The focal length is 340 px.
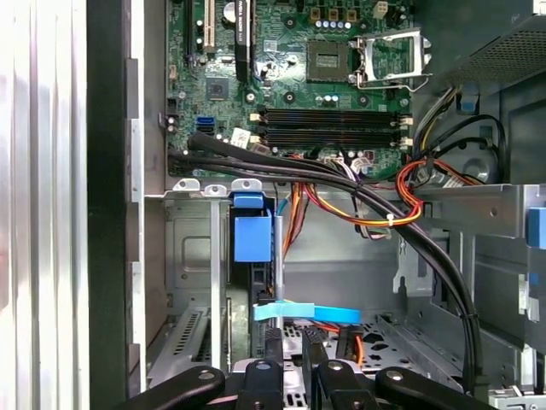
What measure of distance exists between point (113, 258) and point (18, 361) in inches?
10.85

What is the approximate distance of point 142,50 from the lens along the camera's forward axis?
0.180 meters

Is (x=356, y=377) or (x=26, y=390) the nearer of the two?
(x=356, y=377)

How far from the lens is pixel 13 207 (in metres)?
0.334

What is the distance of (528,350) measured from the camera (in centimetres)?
20.7

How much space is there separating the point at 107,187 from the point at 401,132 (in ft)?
0.897

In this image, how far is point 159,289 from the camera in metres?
0.299

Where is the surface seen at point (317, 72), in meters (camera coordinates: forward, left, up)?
(0.336, -0.045, 0.136)

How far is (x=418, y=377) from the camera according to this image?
0.106 meters

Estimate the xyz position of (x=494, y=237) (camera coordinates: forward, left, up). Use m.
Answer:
(0.237, -0.157, -0.020)

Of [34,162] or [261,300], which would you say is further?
[34,162]

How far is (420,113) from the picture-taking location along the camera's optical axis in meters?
0.358

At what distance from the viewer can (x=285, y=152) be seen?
333 millimetres

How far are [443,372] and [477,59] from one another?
0.801 ft

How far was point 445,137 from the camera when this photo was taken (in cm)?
33.3

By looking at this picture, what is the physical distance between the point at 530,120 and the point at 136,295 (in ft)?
1.251

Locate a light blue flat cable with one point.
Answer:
(307,312)
